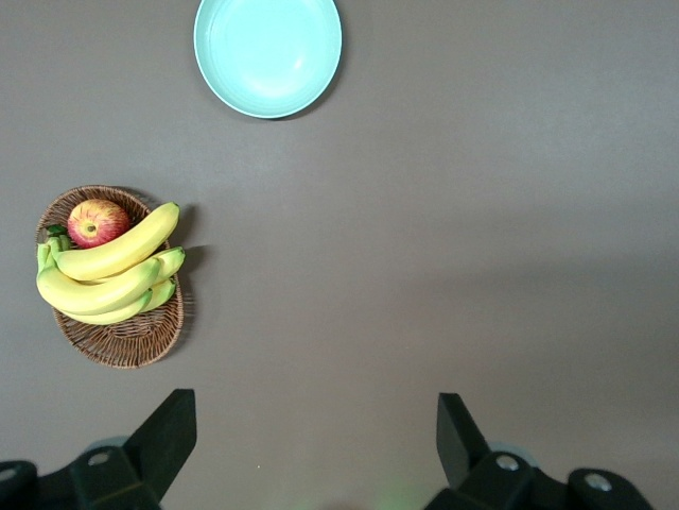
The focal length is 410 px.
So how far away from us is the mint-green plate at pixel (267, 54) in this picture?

563 millimetres

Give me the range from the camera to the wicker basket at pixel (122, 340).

647 millimetres

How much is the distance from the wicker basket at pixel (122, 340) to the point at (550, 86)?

736 millimetres

